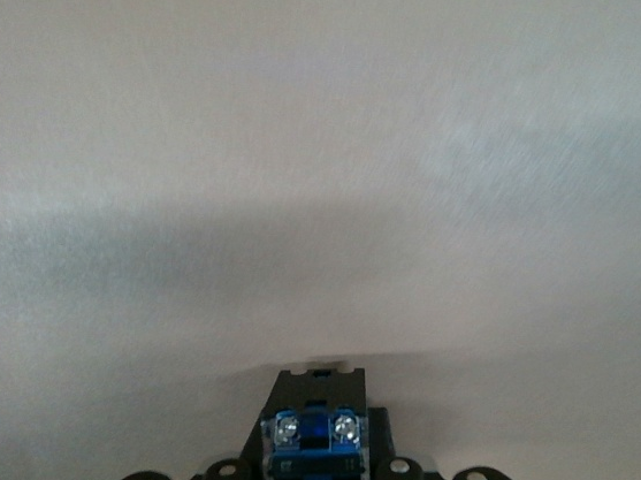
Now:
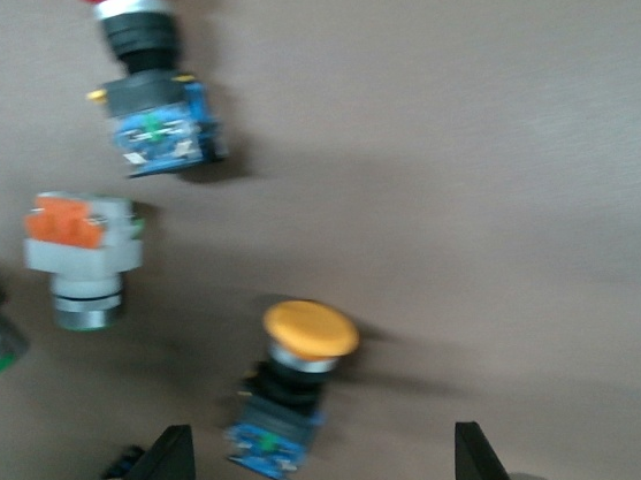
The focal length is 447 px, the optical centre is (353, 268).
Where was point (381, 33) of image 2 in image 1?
[28, 362]
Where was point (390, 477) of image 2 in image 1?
out of view
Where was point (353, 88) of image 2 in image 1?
[20, 422]
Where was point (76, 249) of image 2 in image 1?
out of view
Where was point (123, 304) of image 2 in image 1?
out of view
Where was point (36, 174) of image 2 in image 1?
out of view
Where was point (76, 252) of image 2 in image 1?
out of view
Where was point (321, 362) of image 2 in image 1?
out of view
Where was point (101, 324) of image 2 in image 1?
out of view
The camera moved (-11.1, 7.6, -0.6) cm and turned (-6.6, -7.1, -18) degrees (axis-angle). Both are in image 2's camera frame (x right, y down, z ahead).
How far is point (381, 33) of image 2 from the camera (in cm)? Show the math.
Match in image 1: (28, 362)
Lens distortion: small
Corrected for the turn = (28, 362) rotated by (6.6, 7.1, 18) degrees = (103, 217)
Shift in x = 103 - 381 = -278 px
Pixels from centre = 103 - 353 = -250 px
Depth = (focal length * move right - pixels from centre * move ahead) / shift = (447 * (-11.1) - (-250) * (-0.6)) / (-278) = (-4961.7 - 150) / (-278) = -5111.7 / (-278) = 18.4 cm
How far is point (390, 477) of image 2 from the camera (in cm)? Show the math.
Match in image 1: out of view, so can't triangulate
Depth ≈ 22.7 cm
